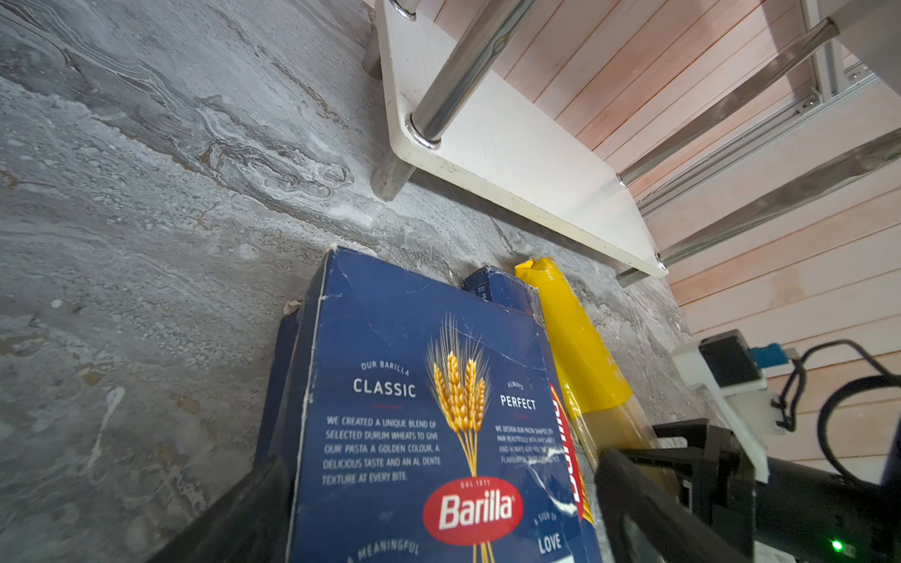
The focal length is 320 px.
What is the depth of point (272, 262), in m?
0.192
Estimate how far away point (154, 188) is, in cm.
16.9
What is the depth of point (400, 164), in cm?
24.4
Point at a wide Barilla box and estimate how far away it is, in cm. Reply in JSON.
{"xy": [414, 432], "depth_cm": 12.5}
